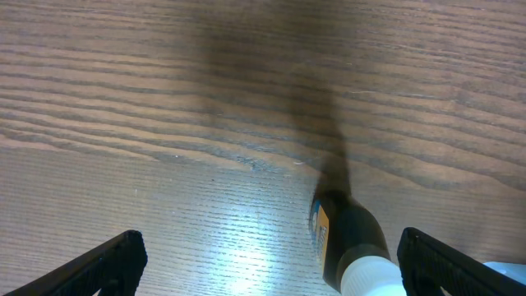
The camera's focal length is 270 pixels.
- Work out whether, in its camera frame, the gripper shifts up or down to point straight at the white cap at (371, 279).
- down
- Give me the side offset to the white cap at (371, 279), measured from the fingertips. Give it in millimetres.
- right 44 millimeters
- Give the depth of the white cap at (371, 279) relative to the camera. Give it in millimetres.
- around 108 millimeters
